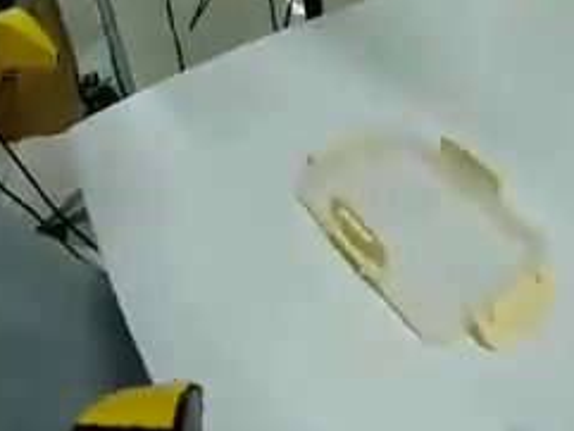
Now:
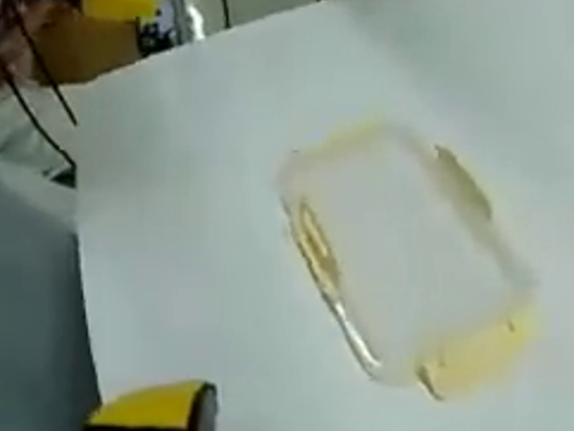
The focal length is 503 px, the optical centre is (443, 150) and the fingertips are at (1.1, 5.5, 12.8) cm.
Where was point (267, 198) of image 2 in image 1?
[290, 204]
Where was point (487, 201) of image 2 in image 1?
[494, 178]
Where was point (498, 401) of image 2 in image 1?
[539, 340]
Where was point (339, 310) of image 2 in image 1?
[383, 289]
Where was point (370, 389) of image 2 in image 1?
[423, 349]
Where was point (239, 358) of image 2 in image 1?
[299, 341]
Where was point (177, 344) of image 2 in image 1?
[235, 343]
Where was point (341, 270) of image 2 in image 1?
[386, 252]
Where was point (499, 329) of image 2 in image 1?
[529, 283]
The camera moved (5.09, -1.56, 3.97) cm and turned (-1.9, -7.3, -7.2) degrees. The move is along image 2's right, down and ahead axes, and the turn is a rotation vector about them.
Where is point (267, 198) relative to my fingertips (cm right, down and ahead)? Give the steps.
In image 1: (290, 204)
Lens distortion: small
With the camera's turn undone = (290, 204) rotated by (1.9, 7.3, 7.2) degrees = (354, 171)
Disparity in x = 354 − 267 = 87 px
Pixels from centre = 354 − 443 = -89 px
Depth = (focal length × move right − pixels from centre × move ahead) / disparity = (503 × 5.09 − (-89) × 3.97) / 87 = (2560.27 − (-353.33)) / 87 = 2913.6 / 87 = 33.5 cm
Right of the camera ≈ -12.2 cm
Down from the camera ≈ 3.4 cm
Offset = (right, down, depth) − fingertips = (-12.2, 3.4, 33.5) − (1.1, 5.5, 12.8) = (-13.3, -2.1, 20.7) cm
Between the fingers? no
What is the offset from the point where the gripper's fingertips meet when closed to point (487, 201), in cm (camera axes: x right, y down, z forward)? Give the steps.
In image 1: (494, 178)
Lens distortion: small
With the camera's turn undone = (494, 178) rotated by (1.9, 7.3, 7.2) degrees = (557, 172)
Disparity in x = 557 − 487 = 70 px
Pixels from centre = 557 − 443 = 114 px
Depth = (focal length × move right − pixels from centre × move ahead) / disparity = (503 × 5.09 − 114 × 3.97) / 70 = (2560.27 − 452.58) / 70 = 2107.69 / 70 = 30.1 cm
Right of the camera = (x − centre x) × depth / focal length = (487 − 443) × 30.1 / 503 = 2.6 cm
Down from the camera = (y − centre y) × depth / focal length = (201 − 150) × 30.1 / 503 = 3.1 cm
Offset = (right, down, depth) − fingertips = (2.6, 3.1, 30.1) − (1.1, 5.5, 12.8) = (1.5, -2.4, 17.3) cm
Between the fingers? no
